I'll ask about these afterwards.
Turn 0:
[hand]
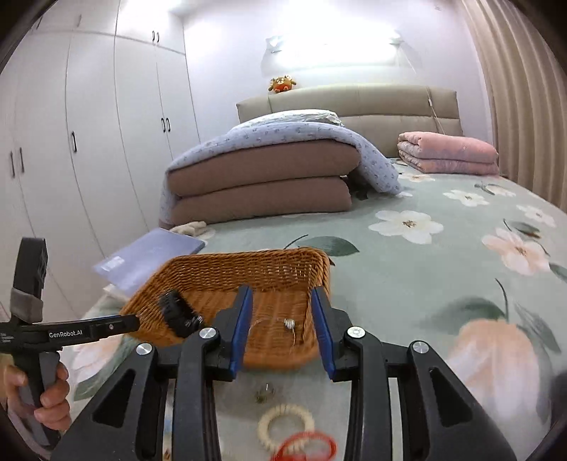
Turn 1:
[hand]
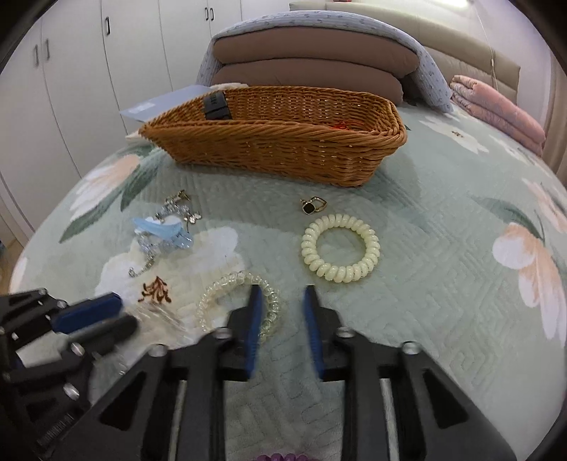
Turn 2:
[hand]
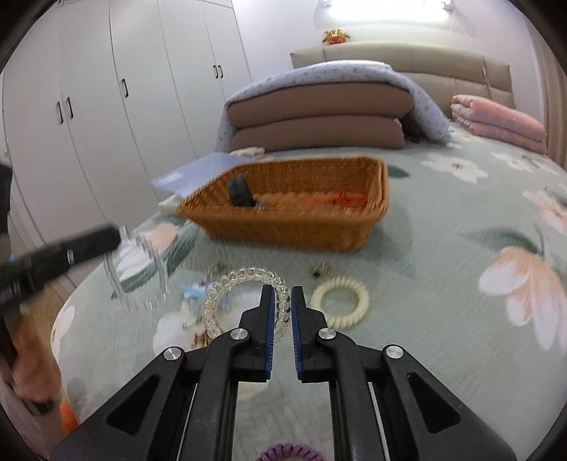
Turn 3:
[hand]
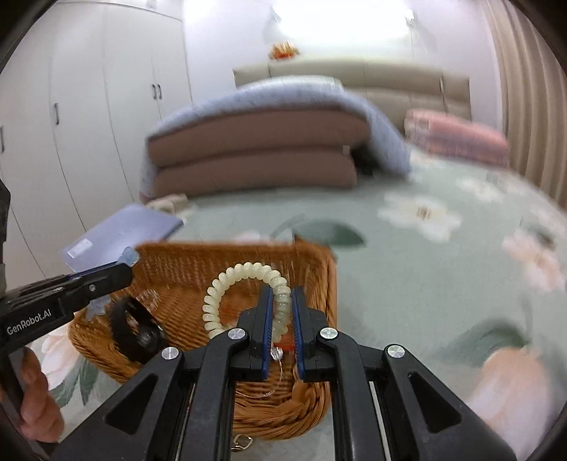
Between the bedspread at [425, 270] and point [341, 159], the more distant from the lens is point [341, 159].
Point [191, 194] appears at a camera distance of 58.5 cm.
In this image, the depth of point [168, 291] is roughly 26.8 cm.
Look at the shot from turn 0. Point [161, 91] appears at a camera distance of 129.8 cm.
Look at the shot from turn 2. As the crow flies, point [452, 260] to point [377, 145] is 49.4 cm.
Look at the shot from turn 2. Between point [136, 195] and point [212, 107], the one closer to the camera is point [136, 195].
